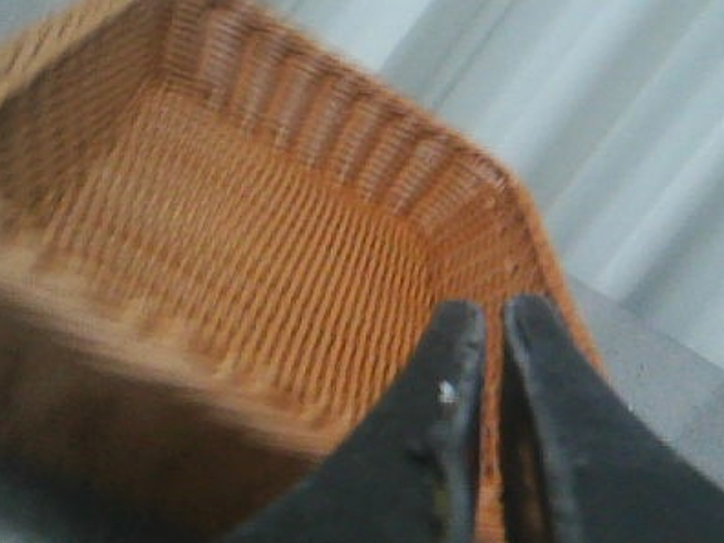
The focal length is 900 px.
Q1. is the brown basket at x=191, y=236 on the gripper's right side
A1. No.

Q2. The brown basket at x=191, y=236 — how far ahead of the fingertips along the approach axis, in centimeters? Tell me briefly.
A2. 24.1 centimetres from the fingertips.

